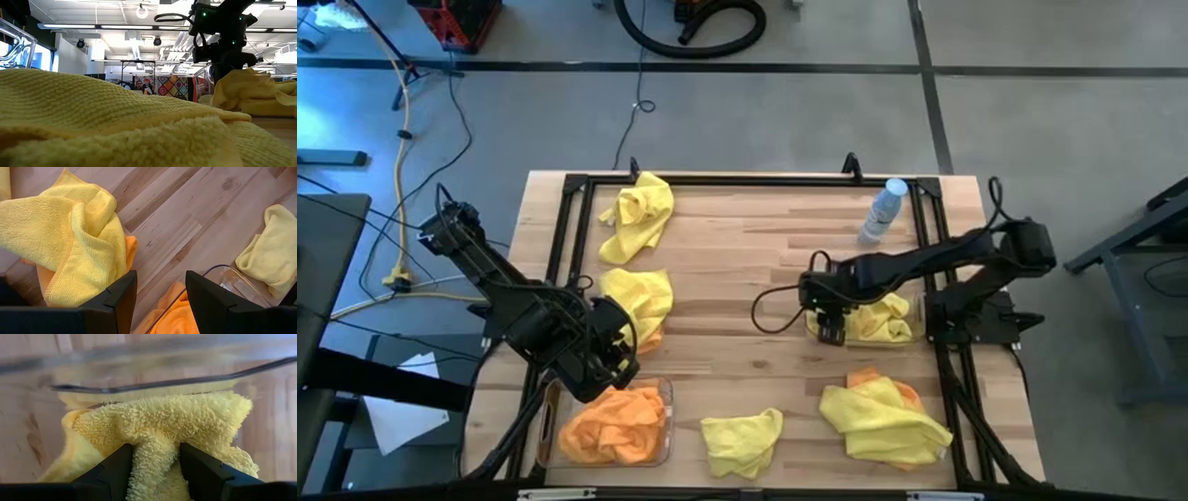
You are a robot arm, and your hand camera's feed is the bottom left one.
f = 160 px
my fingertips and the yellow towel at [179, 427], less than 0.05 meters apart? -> yes
